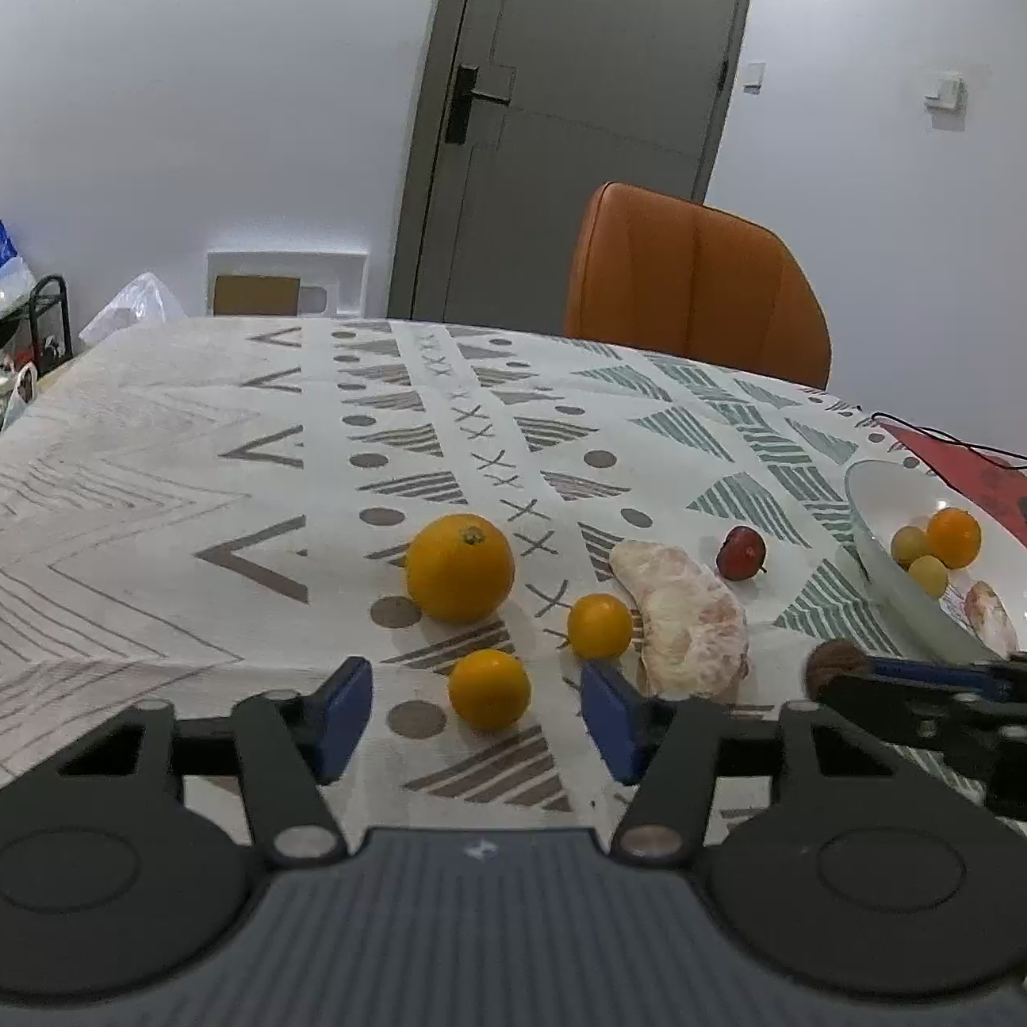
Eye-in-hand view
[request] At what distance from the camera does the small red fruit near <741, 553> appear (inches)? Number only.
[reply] 9.9
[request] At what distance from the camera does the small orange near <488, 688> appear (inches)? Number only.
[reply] 6.6
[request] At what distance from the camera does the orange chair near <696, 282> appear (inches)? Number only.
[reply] 30.1
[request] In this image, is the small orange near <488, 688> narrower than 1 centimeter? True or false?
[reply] false
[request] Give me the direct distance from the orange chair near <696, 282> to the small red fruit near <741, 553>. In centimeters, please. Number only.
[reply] 66.0
